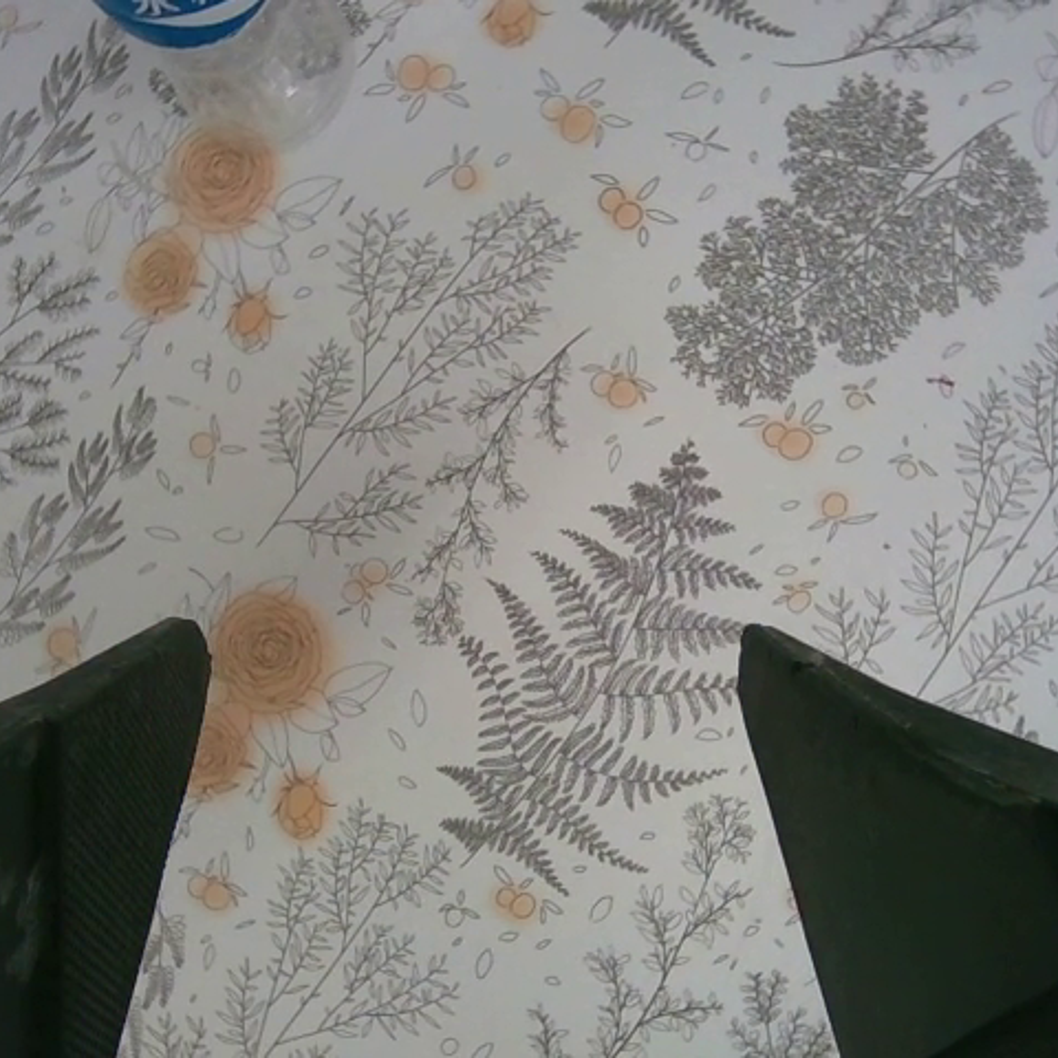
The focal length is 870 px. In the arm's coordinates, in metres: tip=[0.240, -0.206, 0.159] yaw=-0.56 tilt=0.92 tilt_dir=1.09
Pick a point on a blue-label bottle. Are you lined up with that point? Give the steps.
Blue-label bottle: at (239, 45)
Going straight down, the gripper lands at: (516, 604)
Offset right in the image ≈ -0.073 m
Offset up in the image ≈ 0.158 m
Image right, in the arm's axes = (cos(yaw), sin(yaw)) = (cos(-0.56), sin(-0.56)) = (0.847, -0.531)
Image up, in the arm's axes = (-sin(yaw), cos(yaw)) = (0.531, 0.847)
Move = offset right * image right + offset up * image up = -0.073 * (0.847, -0.531) + 0.158 * (0.531, 0.847) = (0.022, 0.173) m
Target = tip + move = (0.240, -0.206) + (0.022, 0.173) = (0.262, -0.033) m
Length of the move = sqrt(0.022^2 + 0.173^2) = 0.174 m
Lined up (within 0.02 m)? 0.174 >= 0.02, so no
